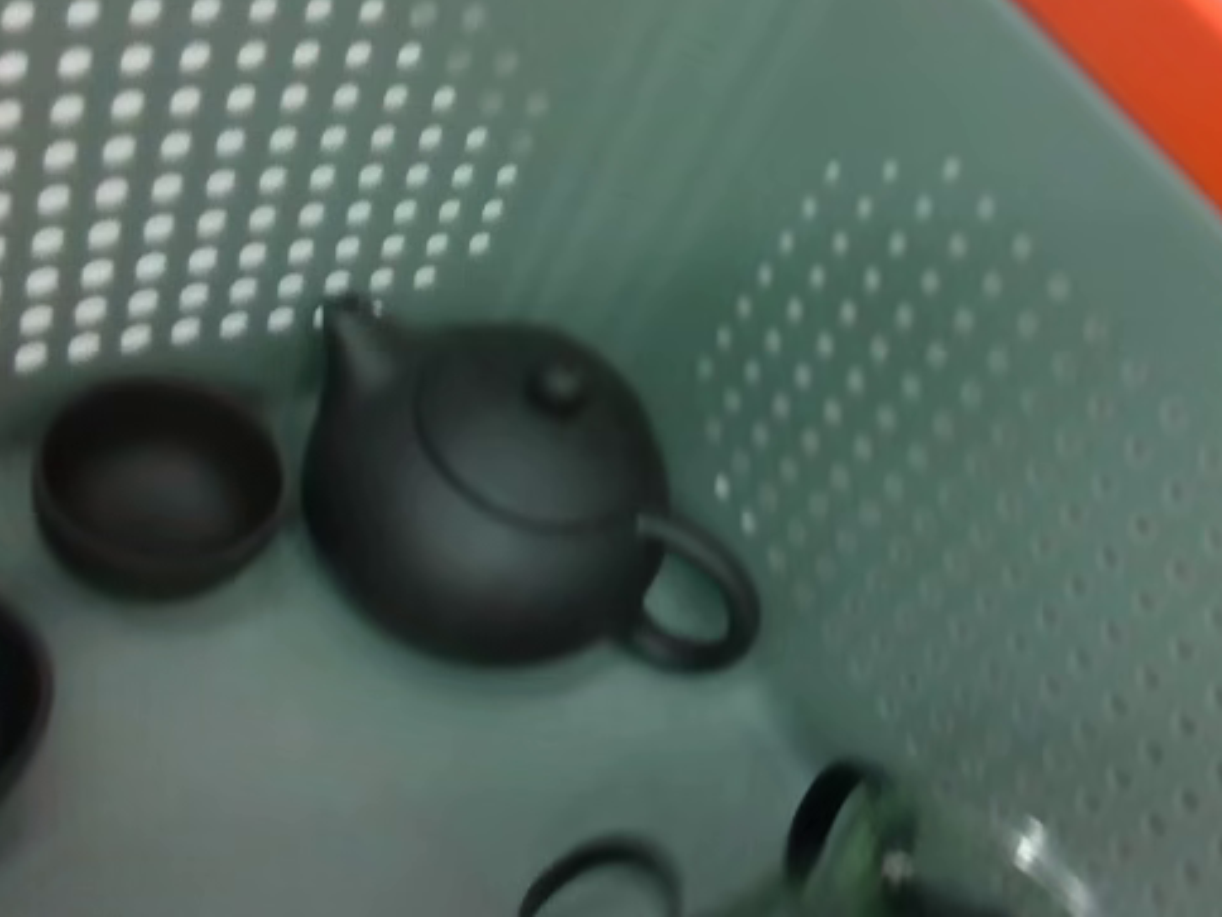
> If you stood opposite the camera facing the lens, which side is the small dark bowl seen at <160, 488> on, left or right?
Right
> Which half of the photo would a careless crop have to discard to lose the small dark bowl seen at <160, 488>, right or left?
Left
